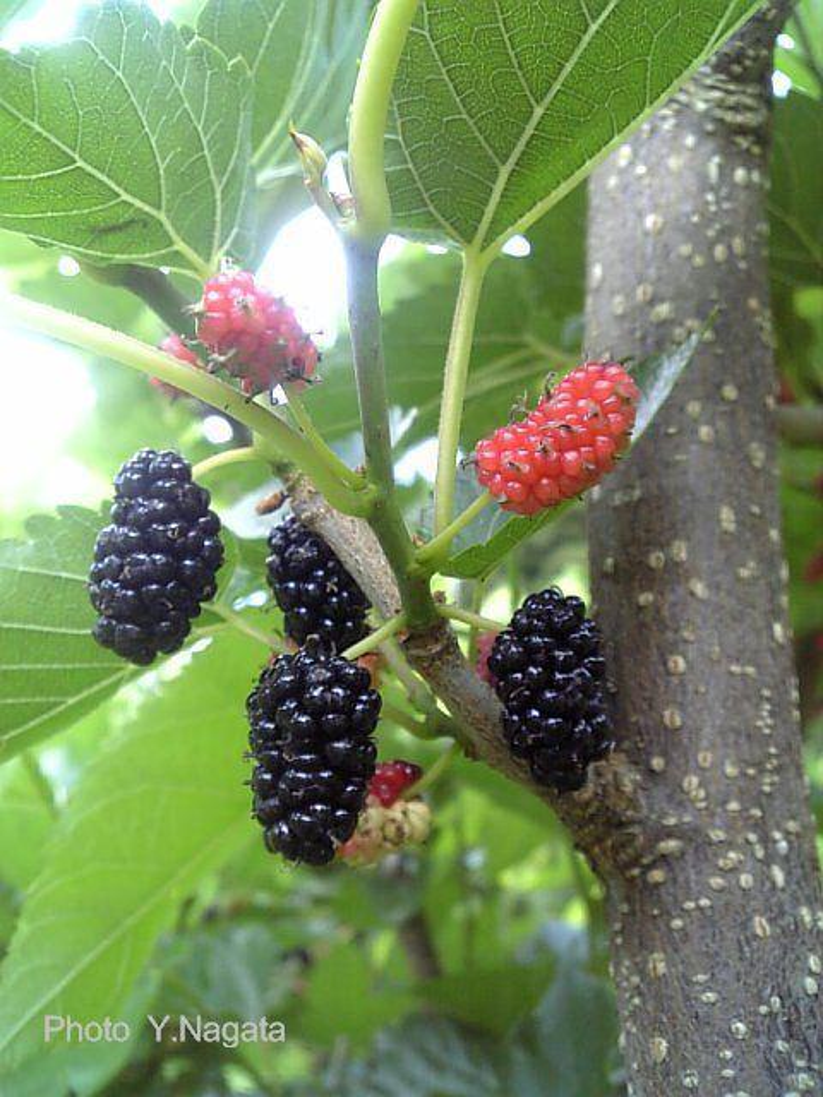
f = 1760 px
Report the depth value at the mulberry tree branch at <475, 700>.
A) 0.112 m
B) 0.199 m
B
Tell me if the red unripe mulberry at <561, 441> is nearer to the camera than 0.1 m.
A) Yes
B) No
B
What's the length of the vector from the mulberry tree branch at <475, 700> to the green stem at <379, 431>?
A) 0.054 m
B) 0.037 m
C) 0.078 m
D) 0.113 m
B
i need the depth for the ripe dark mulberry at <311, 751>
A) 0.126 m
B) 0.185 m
B
